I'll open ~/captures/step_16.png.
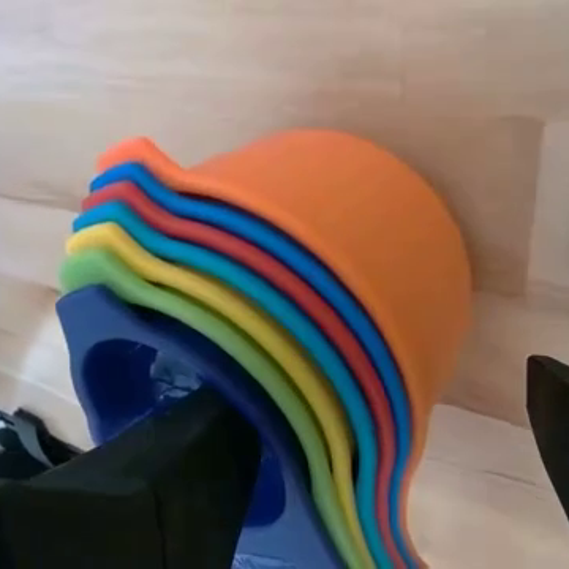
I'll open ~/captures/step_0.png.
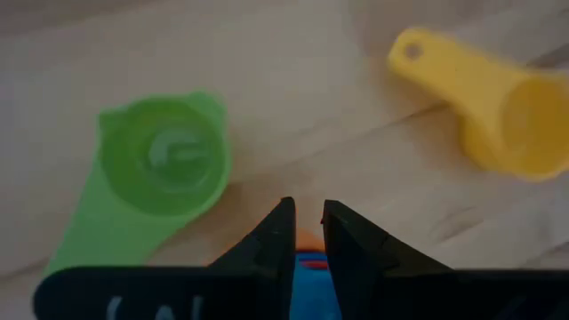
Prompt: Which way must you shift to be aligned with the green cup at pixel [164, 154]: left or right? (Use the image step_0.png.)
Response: left

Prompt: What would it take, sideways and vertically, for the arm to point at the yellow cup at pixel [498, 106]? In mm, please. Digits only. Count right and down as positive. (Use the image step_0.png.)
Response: [116, -29]

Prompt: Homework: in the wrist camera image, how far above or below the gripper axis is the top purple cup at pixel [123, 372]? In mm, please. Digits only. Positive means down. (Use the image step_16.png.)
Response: -3

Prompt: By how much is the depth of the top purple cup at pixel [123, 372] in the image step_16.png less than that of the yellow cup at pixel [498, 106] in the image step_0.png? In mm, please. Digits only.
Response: 65

